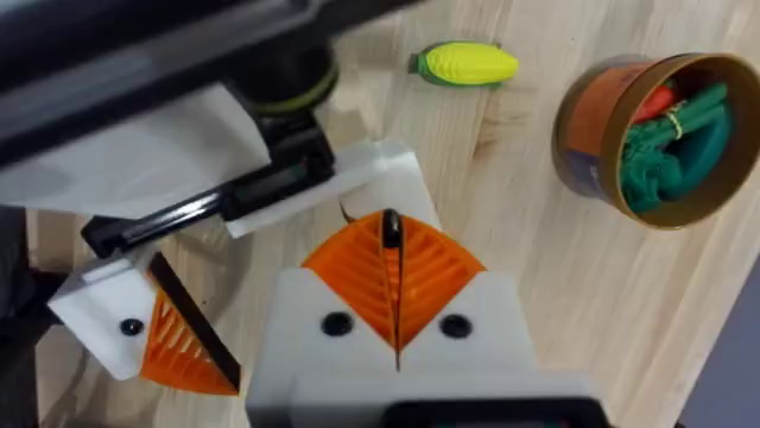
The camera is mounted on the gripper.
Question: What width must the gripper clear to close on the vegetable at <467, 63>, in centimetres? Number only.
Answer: 3.5

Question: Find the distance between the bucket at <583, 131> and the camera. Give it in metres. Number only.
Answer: 0.365

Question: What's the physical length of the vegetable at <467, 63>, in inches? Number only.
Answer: 3.5

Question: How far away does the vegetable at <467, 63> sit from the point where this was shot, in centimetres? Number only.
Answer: 34.2

